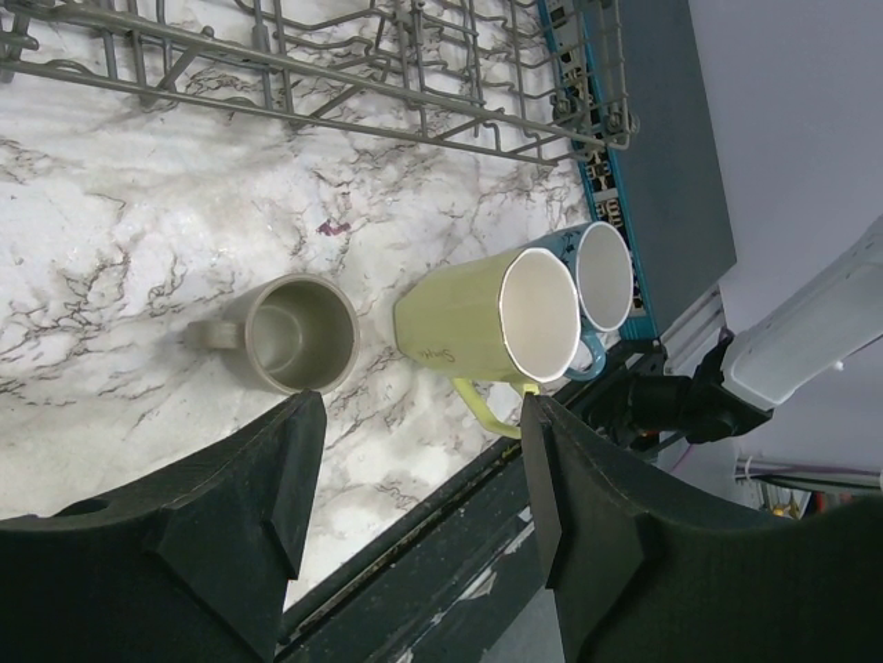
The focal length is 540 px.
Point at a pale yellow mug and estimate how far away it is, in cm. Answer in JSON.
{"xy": [494, 318], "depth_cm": 30.8}
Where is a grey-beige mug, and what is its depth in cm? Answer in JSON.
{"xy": [286, 334], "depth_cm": 32.6}
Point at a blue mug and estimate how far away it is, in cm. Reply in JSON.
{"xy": [593, 249], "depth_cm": 41.9}
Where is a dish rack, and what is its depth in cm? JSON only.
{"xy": [461, 75], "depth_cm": 44.9}
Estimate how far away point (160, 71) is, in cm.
29.0
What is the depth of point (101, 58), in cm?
27.1
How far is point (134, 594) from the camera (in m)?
0.06
